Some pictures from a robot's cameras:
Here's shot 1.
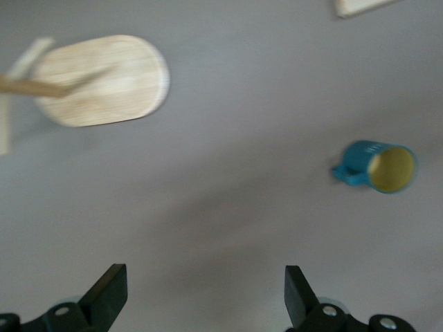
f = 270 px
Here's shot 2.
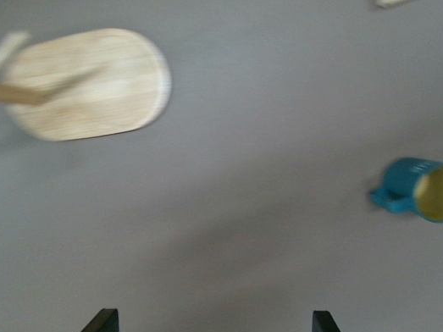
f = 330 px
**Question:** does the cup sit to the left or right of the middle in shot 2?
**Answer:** Right

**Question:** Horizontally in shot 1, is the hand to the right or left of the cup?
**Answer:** Left

